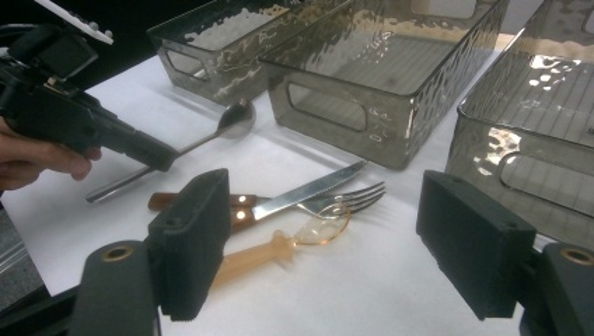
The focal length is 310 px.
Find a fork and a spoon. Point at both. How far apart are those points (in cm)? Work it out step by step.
Fork: at (359, 199), depth ~ 24.3 cm
Spoon: at (320, 230), depth ~ 23.2 cm
Offset across the image ~ 3.9 cm
Depth offset = 24.3 - 23.2 = 1.1 cm
Straight-line distance = sqrt(offset across the image**2 + depth offset**2) = sqrt(3.9**2 + 1.1**2) = 4.1 cm
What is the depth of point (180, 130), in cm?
35.7
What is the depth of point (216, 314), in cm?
19.9
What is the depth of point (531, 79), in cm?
32.5
